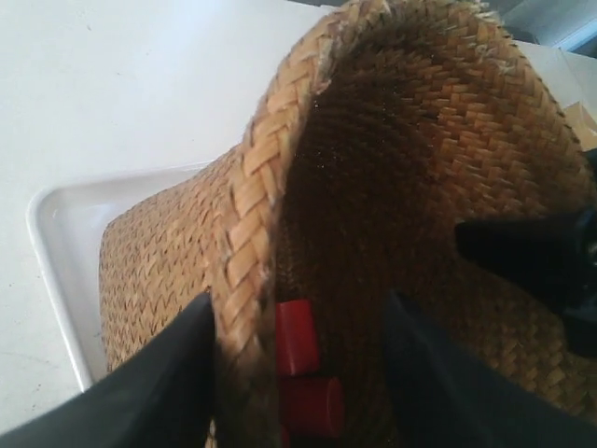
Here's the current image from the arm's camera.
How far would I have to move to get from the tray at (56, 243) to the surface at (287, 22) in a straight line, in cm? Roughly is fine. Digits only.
45
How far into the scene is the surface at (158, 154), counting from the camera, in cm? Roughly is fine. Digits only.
42
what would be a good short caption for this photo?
looking into a woven basket
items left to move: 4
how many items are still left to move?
there are 4 items left to move.
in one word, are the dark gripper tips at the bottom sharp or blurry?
blurry
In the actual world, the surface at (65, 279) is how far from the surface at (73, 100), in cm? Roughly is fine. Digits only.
16
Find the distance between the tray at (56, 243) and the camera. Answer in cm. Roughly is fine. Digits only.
33
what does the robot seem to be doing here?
it seems to be reaching into a woven basket to pick up or drop off red objects.
